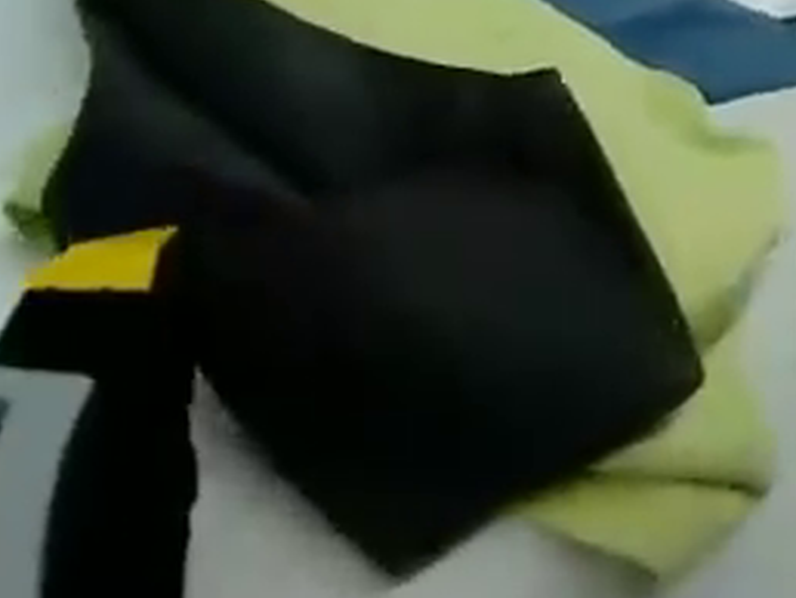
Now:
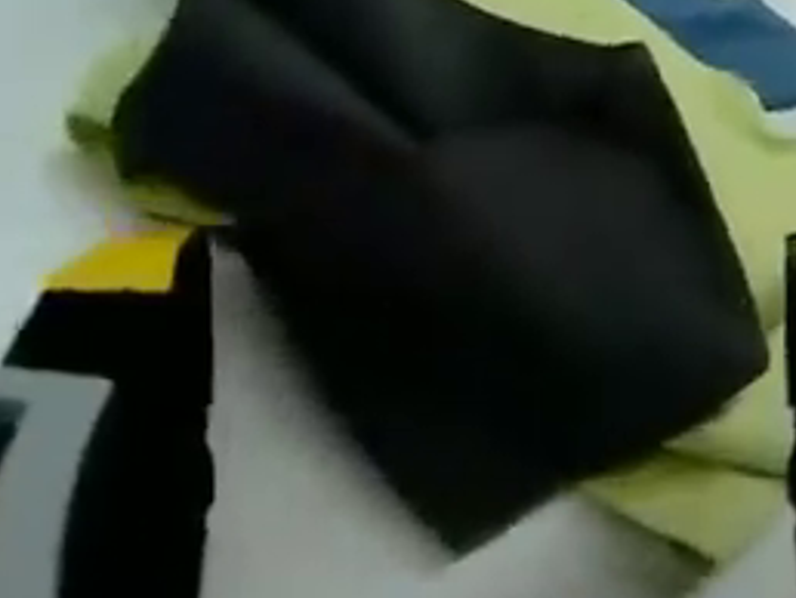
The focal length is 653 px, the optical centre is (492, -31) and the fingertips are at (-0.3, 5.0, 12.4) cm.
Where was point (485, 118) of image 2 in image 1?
[395, 168]
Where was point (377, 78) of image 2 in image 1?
[281, 146]
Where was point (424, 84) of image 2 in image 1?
[330, 144]
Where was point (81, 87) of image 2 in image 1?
[15, 172]
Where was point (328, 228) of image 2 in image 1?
[240, 294]
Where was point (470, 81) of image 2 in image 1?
[378, 132]
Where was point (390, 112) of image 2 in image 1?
[295, 178]
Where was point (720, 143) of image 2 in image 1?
[653, 153]
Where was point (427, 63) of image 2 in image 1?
[332, 121]
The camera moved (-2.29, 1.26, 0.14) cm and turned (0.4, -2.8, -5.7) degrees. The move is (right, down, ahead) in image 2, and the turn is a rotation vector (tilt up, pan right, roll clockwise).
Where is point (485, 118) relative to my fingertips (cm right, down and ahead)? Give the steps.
Match in image 1: (395, 168)
Lens distortion: too large to triangulate
Depth ≈ 16.1 cm
Right of the camera = (x - centre x) × depth / focal length = (485 - 492) × 16.1 / 653 = -0.2 cm
Down from the camera = (y - centre y) × depth / focal length = (118 - (-31)) × 16.1 / 653 = 3.7 cm
From the fingertips = (right, down, depth) - fingertips = (-0.2, 3.7, 16.1) - (-0.3, 5.0, 12.4) = (0.1, -1.3, 3.7) cm
If I closed now, would that point be between the fingertips? no
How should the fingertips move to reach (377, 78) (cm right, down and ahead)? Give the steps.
Match in image 1: (281, 146)
Lens distortion: too large to triangulate
Depth ≈ 15.2 cm
Right of the camera = (x - centre x) × depth / focal length = (377 - 492) × 15.2 / 653 = -2.7 cm
Down from the camera = (y - centre y) × depth / focal length = (78 - (-31)) × 15.2 / 653 = 2.5 cm
From the fingertips = (right, down, depth) - fingertips = (-2.7, 2.5, 15.2) - (-0.3, 5.0, 12.4) = (-2.4, -2.5, 2.8) cm
If I closed now, would that point be between the fingertips? no
